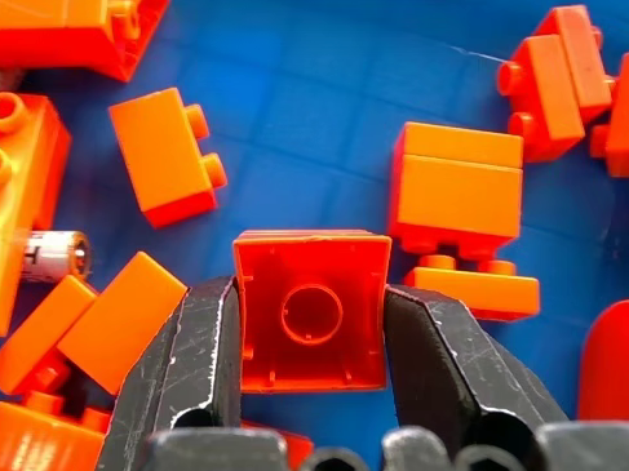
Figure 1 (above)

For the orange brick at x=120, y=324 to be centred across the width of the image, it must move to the right.
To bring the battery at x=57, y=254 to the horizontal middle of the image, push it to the right.
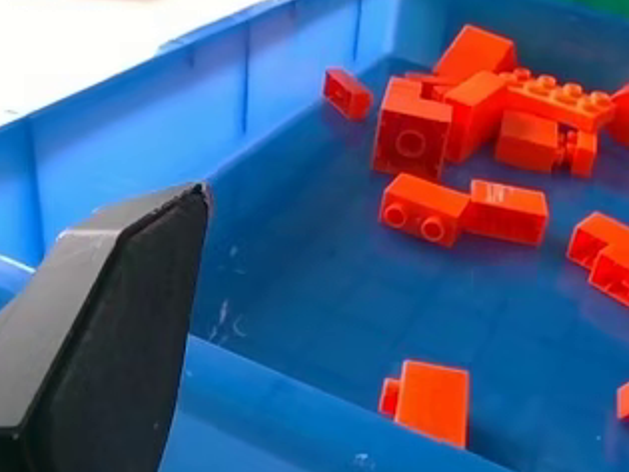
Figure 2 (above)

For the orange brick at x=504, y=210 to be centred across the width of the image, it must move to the left.
